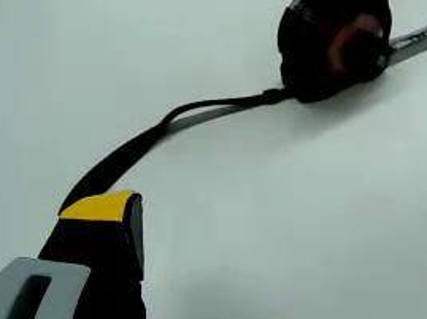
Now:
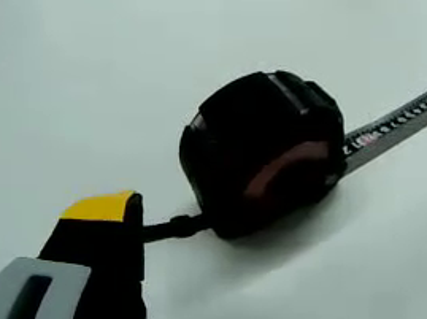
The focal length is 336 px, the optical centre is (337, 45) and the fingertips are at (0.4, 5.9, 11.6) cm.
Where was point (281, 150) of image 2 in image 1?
[352, 17]
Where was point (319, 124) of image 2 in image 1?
[378, 4]
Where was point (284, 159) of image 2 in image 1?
[354, 26]
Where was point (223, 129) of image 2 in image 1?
[314, 5]
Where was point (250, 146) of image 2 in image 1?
[335, 12]
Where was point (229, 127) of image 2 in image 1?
[319, 3]
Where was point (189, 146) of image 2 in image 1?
[287, 23]
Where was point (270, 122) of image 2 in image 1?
out of view
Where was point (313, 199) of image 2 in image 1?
[368, 77]
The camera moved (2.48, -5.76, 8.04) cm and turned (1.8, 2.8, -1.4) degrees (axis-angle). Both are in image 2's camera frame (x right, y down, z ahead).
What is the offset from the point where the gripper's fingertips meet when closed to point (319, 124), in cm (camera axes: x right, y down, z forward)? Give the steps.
Match in image 1: (378, 4)
Lens distortion: small
Without the rotation = (378, 4) rotated by (-1.8, -2.8, 1.4) degrees = (362, 16)
Shift in y = 16 − 124 = -108 px
Pixels from centre = 16 − 45 = -29 px
Depth = (focal length × move down − pixels from centre × move ahead) / shift = (336 × (-5.76) − (-29) × 8.04) / (-108) = (-1935.36 − (-233.16)) / (-108) = -1702.2 / (-108) = 15.8 cm
Right of the camera = (x − centre x) × depth / focal length = (319 − 337) × 15.8 / 336 = -0.8 cm
Down from the camera = (y − centre y) × depth / focal length = (124 − 45) × 15.8 / 336 = 3.7 cm
From the fingertips = (right, down, depth) − fingertips = (-0.8, 3.7, 15.8) − (0.4, 5.9, 11.6) = (-1.2, -2.2, 4.2) cm
Between the fingers? no
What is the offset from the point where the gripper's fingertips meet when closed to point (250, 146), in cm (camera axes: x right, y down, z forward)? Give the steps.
Match in image 1: (335, 12)
Lens distortion: small
Without the rotation = (335, 12) rotated by (-1.8, -2.8, 1.4) degrees = (319, 22)
Shift in y = 22 − 146 = -124 px
Pixels from centre = 22 − 45 = -23 px
Depth = (focal length × move down − pixels from centre × move ahead) / shift = (336 × (-5.76) − (-23) × 8.04) / (-124) = (-1935.36 − (-184.92)) / (-124) = -1750.44 / (-124) = 14.1 cm
Right of the camera ≈ -3.9 cm
Down from the camera ≈ 4.6 cm
From the fingertips = (right, down, depth) − fingertips = (-3.9, 4.6, 14.1) − (0.4, 5.9, 11.6) = (-4.3, -1.3, 2.5) cm
Between the fingers? no
